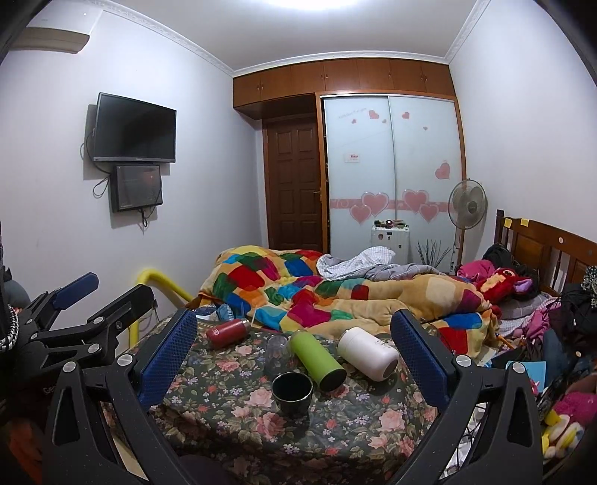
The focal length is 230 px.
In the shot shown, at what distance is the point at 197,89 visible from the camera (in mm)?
1655

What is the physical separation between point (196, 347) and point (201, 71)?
2.318 metres

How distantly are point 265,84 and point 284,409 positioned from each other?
277.3 cm

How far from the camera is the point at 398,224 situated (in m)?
1.932

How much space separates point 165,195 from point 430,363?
1.808 metres

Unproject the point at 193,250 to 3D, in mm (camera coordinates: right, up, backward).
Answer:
(-839, -32, -1864)

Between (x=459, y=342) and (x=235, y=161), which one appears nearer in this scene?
(x=459, y=342)

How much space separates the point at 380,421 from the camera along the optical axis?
31.4 cm

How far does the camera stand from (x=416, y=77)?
5.374 feet

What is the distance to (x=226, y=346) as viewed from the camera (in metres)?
0.579

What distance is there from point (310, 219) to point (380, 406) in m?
2.710

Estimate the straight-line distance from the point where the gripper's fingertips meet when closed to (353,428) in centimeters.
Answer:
36.3

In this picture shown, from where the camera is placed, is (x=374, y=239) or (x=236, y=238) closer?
(x=374, y=239)

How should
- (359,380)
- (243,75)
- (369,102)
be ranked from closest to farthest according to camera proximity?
1. (359,380)
2. (369,102)
3. (243,75)

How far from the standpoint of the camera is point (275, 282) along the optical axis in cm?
113.1

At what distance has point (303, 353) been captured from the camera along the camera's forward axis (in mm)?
482

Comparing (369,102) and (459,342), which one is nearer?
(459,342)

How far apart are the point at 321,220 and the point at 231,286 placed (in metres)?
2.099

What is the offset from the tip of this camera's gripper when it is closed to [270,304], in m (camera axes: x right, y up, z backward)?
(-0.090, -0.213, -0.847)

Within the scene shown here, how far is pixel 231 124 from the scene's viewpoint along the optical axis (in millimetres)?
2316

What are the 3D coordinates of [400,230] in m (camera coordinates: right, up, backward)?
(0.940, 0.143, -1.822)

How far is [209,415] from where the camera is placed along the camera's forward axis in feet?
1.155

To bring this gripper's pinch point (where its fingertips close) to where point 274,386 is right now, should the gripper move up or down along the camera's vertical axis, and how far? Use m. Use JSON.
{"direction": "down", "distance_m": 0.208}

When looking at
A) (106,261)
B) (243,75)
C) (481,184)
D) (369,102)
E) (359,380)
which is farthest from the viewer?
(243,75)

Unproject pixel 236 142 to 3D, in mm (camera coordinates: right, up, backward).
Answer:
(-638, 1214, -2445)

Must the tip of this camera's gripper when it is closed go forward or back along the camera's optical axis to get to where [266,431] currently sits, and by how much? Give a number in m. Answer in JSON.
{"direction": "forward", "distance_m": 0.193}

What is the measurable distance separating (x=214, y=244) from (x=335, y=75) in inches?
85.10
